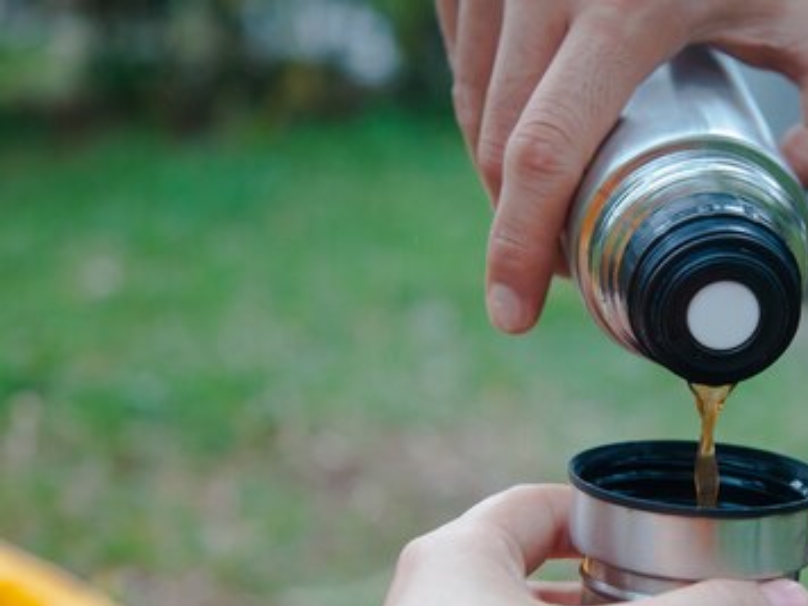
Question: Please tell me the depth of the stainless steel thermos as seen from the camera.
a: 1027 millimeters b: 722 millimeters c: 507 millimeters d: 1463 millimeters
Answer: b: 722 millimeters

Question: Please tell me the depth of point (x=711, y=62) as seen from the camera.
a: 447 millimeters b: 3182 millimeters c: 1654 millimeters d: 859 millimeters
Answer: d: 859 millimeters

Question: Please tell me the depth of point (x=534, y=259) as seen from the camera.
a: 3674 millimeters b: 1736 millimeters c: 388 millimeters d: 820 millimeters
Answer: d: 820 millimeters

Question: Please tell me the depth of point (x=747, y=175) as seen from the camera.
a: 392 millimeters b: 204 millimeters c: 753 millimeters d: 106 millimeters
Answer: c: 753 millimeters

